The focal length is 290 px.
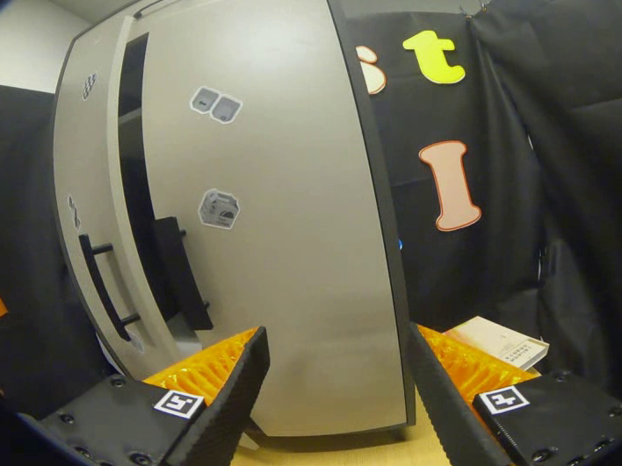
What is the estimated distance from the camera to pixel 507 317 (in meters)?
0.801

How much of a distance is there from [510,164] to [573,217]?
0.292 metres

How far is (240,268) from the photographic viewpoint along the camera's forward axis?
29.1 cm

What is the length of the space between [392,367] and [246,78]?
42.8 centimetres

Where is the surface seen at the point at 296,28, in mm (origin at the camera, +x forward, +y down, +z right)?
(240, -261, -23)

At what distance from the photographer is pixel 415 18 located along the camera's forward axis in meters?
0.708

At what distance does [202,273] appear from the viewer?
0.292 meters

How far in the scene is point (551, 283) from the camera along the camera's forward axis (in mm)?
682

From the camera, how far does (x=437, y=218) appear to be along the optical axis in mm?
799

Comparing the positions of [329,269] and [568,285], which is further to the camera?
[568,285]

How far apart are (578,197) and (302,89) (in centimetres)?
81.3

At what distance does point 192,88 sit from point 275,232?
0.670 feet

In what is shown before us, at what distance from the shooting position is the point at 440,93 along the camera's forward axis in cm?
74.0

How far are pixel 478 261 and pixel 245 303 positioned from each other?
811mm

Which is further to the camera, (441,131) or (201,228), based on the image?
(441,131)

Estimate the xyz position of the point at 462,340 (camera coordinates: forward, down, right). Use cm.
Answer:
(60.3, 32.6, 38.0)

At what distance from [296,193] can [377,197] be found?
8.2 centimetres

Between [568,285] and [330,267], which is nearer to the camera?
[330,267]

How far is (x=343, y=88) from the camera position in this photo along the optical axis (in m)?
0.255

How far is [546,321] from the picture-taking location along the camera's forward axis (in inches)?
26.84

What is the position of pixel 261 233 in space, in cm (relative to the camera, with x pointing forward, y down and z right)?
(28.3, 0.0, -5.1)
